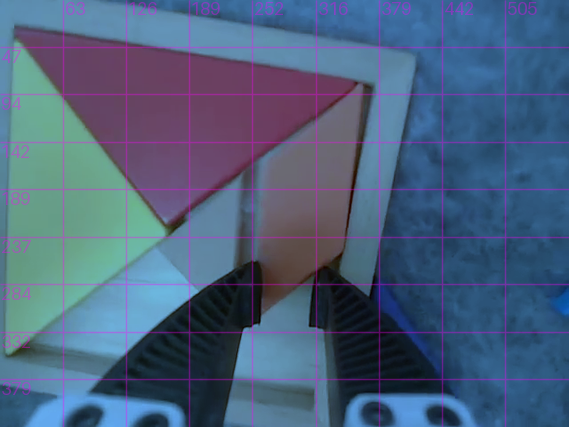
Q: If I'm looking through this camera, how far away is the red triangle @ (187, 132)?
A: 0.116m
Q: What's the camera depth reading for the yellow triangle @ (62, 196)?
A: 0.122m
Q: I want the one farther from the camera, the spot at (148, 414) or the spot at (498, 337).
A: the spot at (498, 337)
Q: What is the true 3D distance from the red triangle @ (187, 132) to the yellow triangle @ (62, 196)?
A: 0.043m
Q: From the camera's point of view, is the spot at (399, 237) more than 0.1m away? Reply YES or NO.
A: YES
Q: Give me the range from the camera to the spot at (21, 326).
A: 0.130m
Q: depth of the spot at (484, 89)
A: 0.118m
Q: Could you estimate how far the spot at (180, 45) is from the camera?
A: 0.111m
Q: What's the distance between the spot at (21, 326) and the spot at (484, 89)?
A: 0.162m
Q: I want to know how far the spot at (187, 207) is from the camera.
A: 0.120m
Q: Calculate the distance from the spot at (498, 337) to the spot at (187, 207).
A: 0.107m
